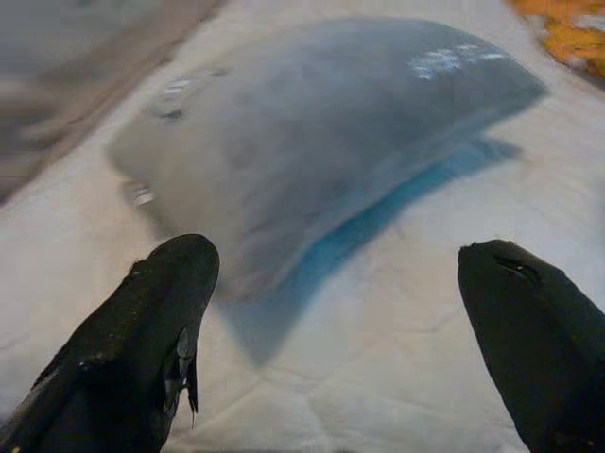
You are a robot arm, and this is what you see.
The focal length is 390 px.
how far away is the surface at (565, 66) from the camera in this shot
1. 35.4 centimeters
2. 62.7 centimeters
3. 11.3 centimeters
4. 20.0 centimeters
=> 2
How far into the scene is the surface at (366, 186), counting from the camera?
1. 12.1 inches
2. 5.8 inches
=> 1
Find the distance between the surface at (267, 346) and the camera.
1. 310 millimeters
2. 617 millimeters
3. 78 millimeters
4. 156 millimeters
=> 1
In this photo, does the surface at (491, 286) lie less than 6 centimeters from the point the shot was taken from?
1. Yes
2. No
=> 2
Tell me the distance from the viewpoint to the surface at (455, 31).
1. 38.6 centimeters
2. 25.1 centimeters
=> 1
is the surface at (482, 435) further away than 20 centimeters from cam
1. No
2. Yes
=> 2
